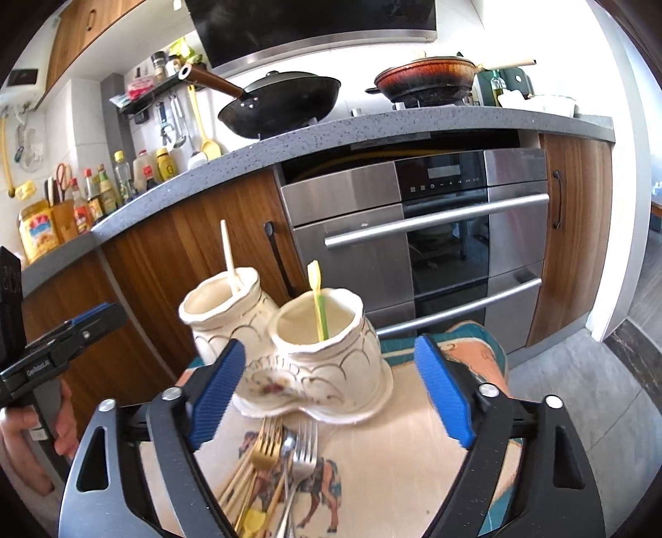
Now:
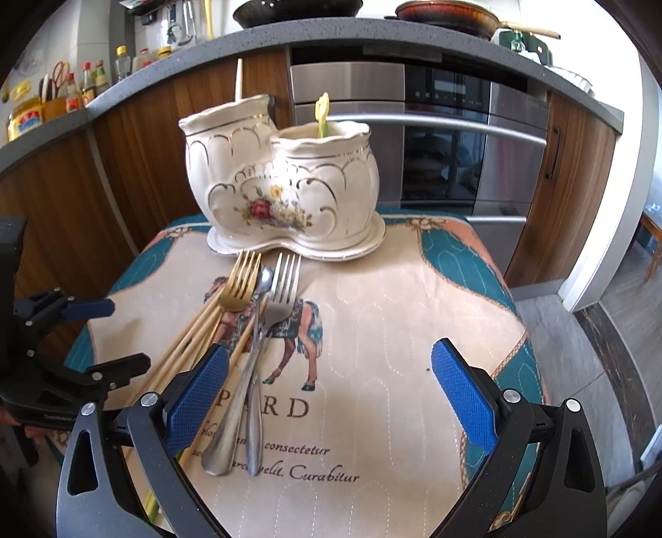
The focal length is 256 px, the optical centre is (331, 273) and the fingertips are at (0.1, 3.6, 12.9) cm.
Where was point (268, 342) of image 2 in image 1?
[297, 496]
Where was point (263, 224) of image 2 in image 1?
[279, 396]
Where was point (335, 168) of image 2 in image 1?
[333, 367]
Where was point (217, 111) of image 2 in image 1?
[213, 316]
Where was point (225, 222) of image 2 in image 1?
[244, 396]
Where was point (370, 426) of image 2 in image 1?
out of view
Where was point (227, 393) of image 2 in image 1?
[269, 532]
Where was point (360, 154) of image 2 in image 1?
[356, 344]
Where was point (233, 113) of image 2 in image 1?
[227, 316]
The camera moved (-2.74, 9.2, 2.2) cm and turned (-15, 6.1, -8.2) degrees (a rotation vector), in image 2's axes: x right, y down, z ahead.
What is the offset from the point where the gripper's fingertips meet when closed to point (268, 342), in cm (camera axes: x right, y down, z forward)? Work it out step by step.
Same point in image 1: (297, 496)
Lens distortion: too large to triangulate
Depth ≈ 17.7 cm
Right of the camera ≈ -4.6 cm
Down from the camera ≈ 5.0 cm
Offset = (right, down, depth) - fingertips = (-4.6, 5.0, 17.7) - (0.1, 3.6, 12.9) = (-4.7, 1.4, 4.8) cm
Between the fingers? no
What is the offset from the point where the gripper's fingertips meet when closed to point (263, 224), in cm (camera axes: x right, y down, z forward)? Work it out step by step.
Same point in image 1: (279, 396)
Lens distortion: too large to triangulate
Depth ≈ 21.7 cm
Right of the camera ≈ -6.0 cm
Down from the camera ≈ -4.4 cm
Offset = (right, down, depth) - fingertips = (-6.0, -4.4, 21.7) - (0.1, 3.6, 12.9) = (-6.1, -8.0, 8.8) cm
Between the fingers? no
